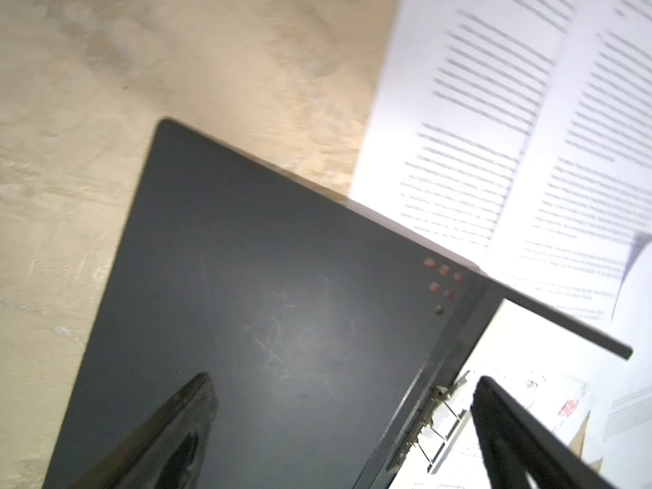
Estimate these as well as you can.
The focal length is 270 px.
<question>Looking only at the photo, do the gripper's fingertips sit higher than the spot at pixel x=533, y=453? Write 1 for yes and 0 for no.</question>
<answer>1</answer>
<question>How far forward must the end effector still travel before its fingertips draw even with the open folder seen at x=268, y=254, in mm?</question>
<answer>100</answer>
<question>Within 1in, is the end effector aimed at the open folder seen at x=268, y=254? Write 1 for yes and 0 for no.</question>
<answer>0</answer>
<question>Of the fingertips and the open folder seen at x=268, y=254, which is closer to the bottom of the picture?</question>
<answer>the fingertips</answer>
